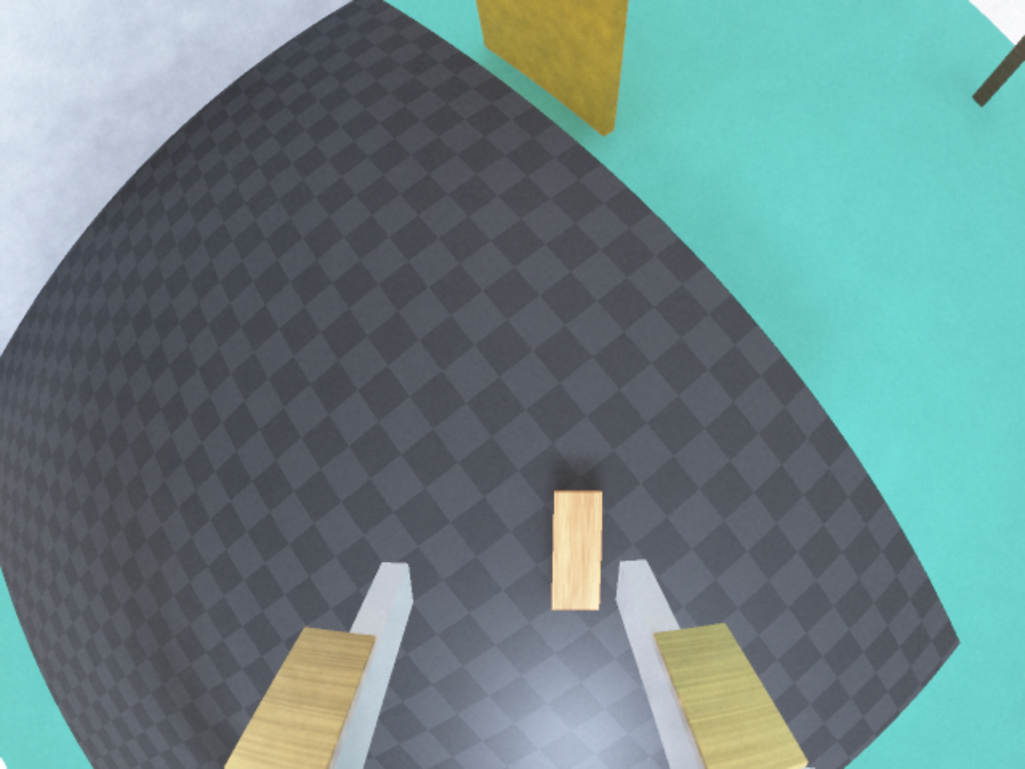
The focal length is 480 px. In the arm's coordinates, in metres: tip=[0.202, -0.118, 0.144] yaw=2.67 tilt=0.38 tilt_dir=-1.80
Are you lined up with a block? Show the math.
Block: at (577, 548)
Spot straight below the gripper: (541, 518)
Gap right in the image ≈ 0.025 m
Gap up in the image ≈ -0.020 m
Image right, in the arm's axes = (cos(yaw), sin(yaw)) = (cos(2.67), sin(2.67)) = (-0.891, 0.454)
Image up, in the arm's axes = (-sin(yaw), cos(yaw)) = (-0.454, -0.891)
Move = gap right × image right + gap up × image up = 0.025 × (-0.891, 0.454) + (-0.020) × (-0.454, -0.891) = (-0.013, 0.029) m
New position = tip + move = (0.202, -0.118) + (-0.013, 0.029) = (0.189, -0.089) m
Length of the move = √((-0.013)² + 0.029²) = 0.032 m
Lined up (within 0.02 m)? 0.032 ≥ 0.02, so no
